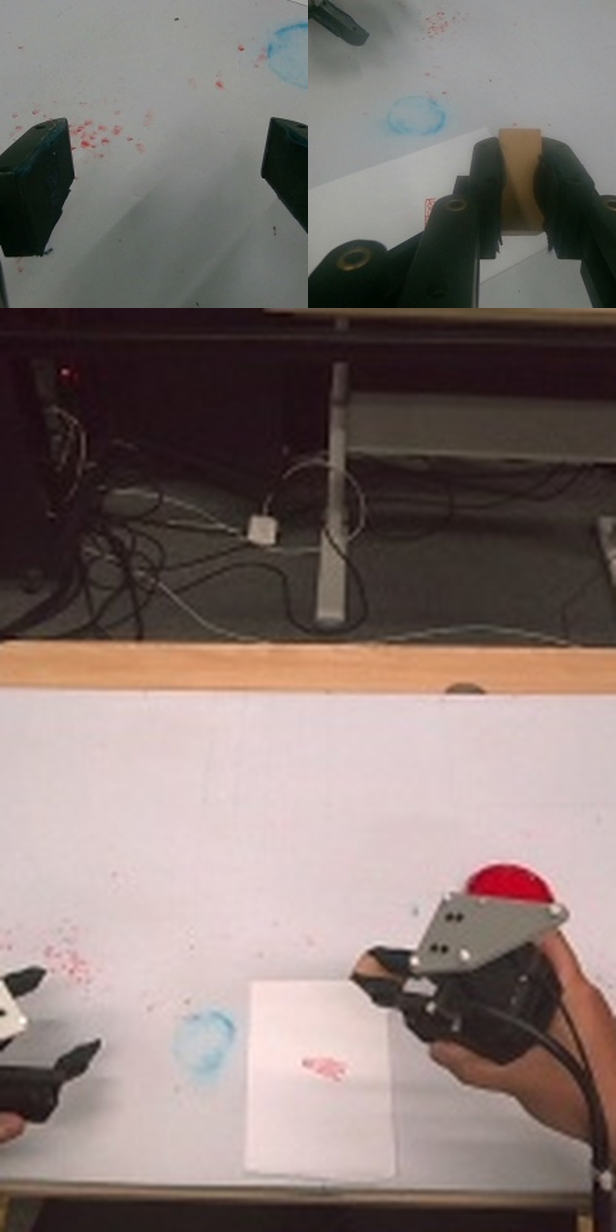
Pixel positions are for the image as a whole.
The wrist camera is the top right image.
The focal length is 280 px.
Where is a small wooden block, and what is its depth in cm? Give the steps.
Position in the image: (520, 173)
Edges: (519, 128), (521, 235)
Span in the image = √((521 - 519)² + (235 - 128)²) = 107 px
Actual span ≈ 3.9 cm
Depth = focal length × actual span / span in the image = 280 × 3.9 / 107 = 10.2 cm
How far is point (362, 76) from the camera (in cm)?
25.7
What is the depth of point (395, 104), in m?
0.244
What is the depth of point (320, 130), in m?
0.221
